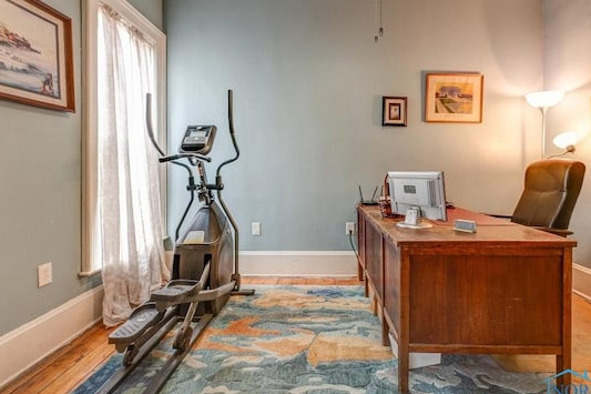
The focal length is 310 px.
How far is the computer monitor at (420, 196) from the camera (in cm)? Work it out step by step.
Edge pixels: (389, 196), (445, 196)
Actual size ≈ 30.3 cm
Size in pixels = 445 - 389 = 56 px
Depth = focal length * actual size / size in pixels = 310 * 30.3 / 56 = 167.7 cm
